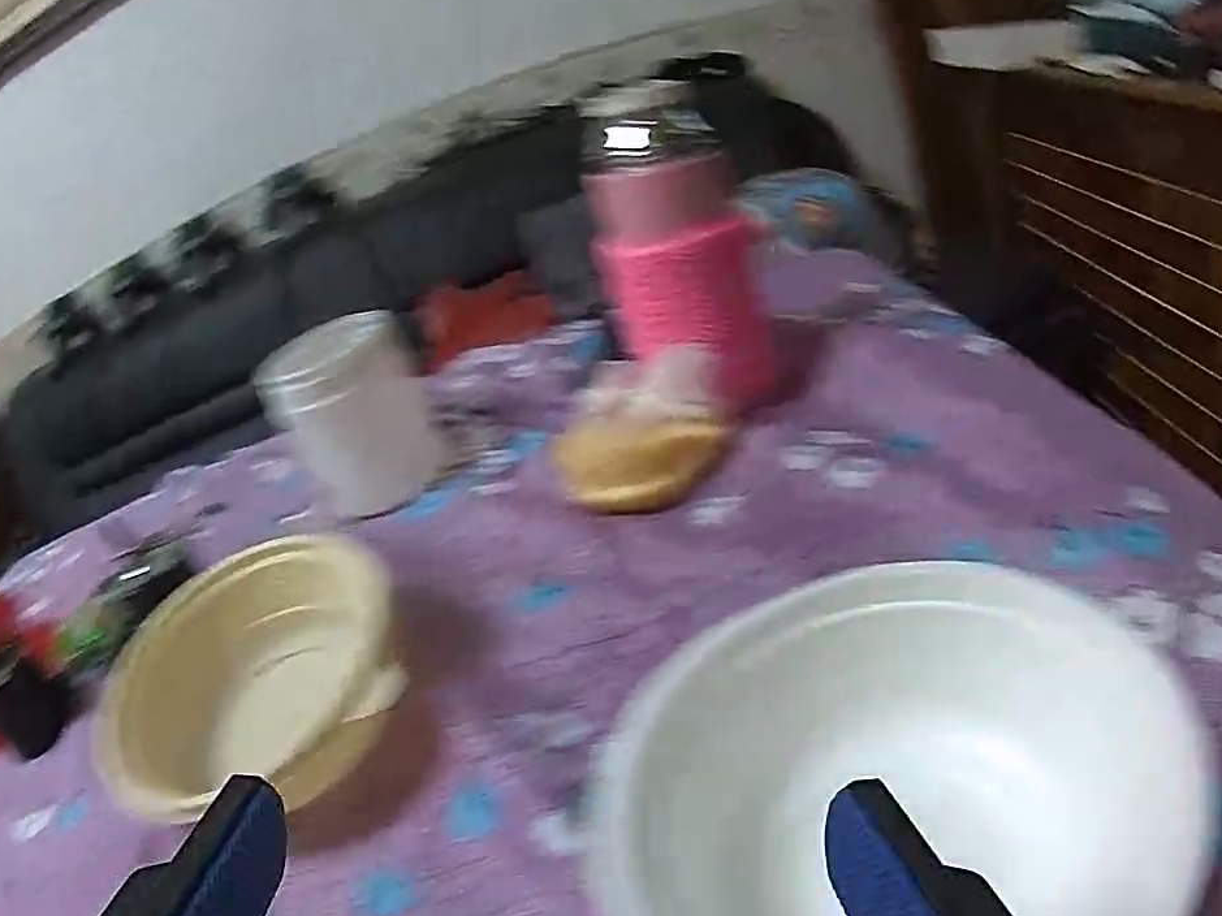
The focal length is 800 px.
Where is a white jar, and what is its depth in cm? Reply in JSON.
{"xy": [345, 388], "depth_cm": 44.0}
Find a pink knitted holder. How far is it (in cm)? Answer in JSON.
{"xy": [678, 289], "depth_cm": 38.5}
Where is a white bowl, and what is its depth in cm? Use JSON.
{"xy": [1046, 747], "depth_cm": 19.0}
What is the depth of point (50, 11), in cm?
115.6
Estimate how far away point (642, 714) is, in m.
0.213
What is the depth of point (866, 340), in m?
0.418
